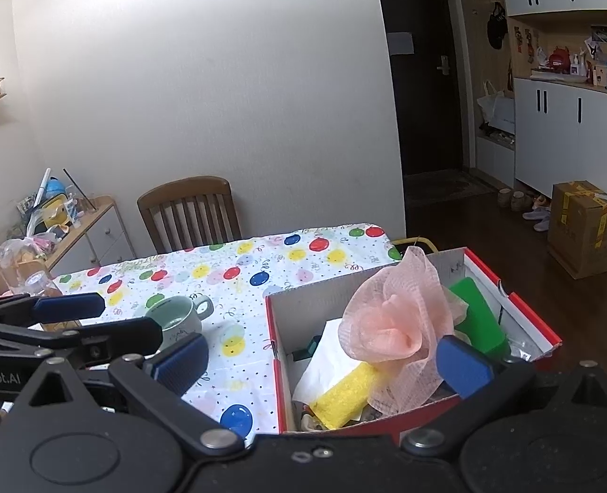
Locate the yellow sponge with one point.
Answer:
(346, 394)

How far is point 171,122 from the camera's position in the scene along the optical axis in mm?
1306

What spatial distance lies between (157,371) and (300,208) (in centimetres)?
144.0

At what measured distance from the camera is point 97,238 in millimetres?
1232

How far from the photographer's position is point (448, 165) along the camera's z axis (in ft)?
10.061

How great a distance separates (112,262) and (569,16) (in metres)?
2.784

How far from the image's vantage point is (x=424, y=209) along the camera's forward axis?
2491mm

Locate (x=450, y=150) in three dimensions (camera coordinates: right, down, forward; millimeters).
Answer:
(1358, -907, 3001)

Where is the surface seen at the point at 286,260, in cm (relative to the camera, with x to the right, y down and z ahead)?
(-3.5, 2.8, 71.4)

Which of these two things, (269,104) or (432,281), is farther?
(269,104)

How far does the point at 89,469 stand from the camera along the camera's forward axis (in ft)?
0.133

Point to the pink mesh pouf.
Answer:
(393, 326)

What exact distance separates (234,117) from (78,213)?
0.759 m

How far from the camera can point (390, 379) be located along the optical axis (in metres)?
0.292

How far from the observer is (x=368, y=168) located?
1456 millimetres

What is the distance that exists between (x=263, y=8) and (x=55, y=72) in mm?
956

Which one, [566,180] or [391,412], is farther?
[566,180]

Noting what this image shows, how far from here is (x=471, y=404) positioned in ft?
0.211

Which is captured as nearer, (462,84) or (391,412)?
(391,412)
